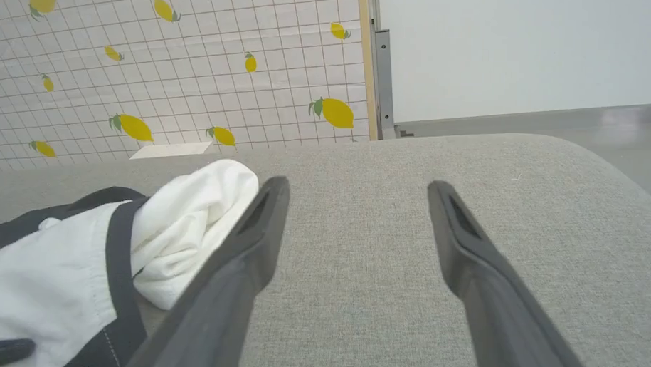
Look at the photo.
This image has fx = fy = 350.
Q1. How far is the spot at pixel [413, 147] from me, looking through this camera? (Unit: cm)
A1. About 41.0 cm.

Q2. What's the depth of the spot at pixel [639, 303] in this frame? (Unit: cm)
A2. Maybe 22.2 cm.

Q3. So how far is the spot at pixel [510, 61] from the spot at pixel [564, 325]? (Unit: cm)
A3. Straight line: 91.1 cm.

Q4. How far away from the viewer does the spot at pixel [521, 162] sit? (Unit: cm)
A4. 37.0 cm from the camera.

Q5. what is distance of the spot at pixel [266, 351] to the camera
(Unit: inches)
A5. Close to 8.7 in.

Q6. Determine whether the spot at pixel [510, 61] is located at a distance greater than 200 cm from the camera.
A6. nope

